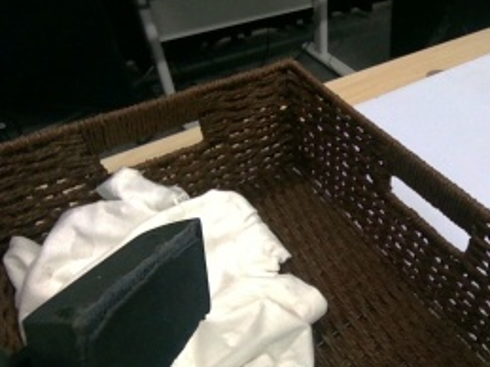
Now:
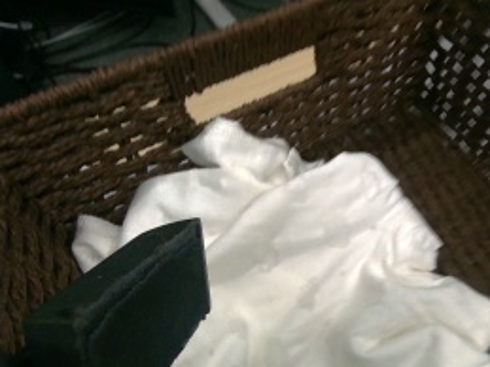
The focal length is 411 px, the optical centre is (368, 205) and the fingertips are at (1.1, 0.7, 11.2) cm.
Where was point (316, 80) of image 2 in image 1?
[204, 144]
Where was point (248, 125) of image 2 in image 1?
[150, 175]
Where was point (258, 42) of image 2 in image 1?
[152, 117]
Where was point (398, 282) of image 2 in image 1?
[245, 275]
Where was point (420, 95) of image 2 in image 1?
[297, 158]
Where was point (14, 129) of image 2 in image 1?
out of view
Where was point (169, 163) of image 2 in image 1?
[86, 200]
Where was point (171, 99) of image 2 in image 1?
[87, 153]
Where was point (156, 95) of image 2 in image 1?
[76, 150]
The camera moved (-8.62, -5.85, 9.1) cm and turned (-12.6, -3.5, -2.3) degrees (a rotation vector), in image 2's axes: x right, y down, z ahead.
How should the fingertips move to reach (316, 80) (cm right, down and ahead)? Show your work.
Same point in image 1: (204, 144)
Lens distortion: small
With the camera's turn undone = (204, 144) rotated by (12.6, 3.5, 2.3) degrees = (228, 43)
Disparity in x = 228 − 316 = -88 px
Pixels from centre = 228 − 368 = -140 px
Depth = (focal length × move right − pixels from centre × move ahead) / disparity = (411 × (-8.62) − (-140) × 9.1) / (-88) = (-3542.82 − (-1274)) / (-88) = -2268.82 / (-88) = 25.8 cm
Right of the camera = (x − centre x) × depth / focal length = (316 − 368) × 25.8 / 411 = -3.3 cm
Down from the camera = (y − centre y) × depth / focal length = (80 − 205) × 25.8 / 411 = -7.8 cm
From the fingertips = (right, down, depth) − fingertips = (-3.3, -7.8, 25.8) − (1.1, 0.7, 11.2) = (-4.4, -8.5, 14.6) cm
Between the fingers? no
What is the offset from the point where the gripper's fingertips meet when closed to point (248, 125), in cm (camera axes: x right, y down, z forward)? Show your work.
Same point in image 1: (150, 175)
Lens distortion: small
With the camera's turn undone = (150, 175) rotated by (12.6, 3.5, 2.3) degrees = (176, 75)
Disparity in x = 176 − 248 = -72 px
Pixels from centre = 176 − 368 = -192 px
Depth = (focal length × move right − pixels from centre × move ahead) / disparity = (411 × (-8.62) − (-192) × 9.1) / (-72) = (-3542.82 − (-1747.2)) / (-72) = -1795.62 / (-72) = 24.9 cm
Right of the camera = (x − centre x) × depth / focal length = (248 − 368) × 24.9 / 411 = -7.3 cm
Down from the camera = (y − centre y) × depth / focal length = (125 − 205) × 24.9 / 411 = -4.8 cm
From the fingertips = (right, down, depth) − fingertips = (-7.3, -4.8, 24.9) − (1.1, 0.7, 11.2) = (-8.4, -5.5, 13.7) cm
Between the fingers? no
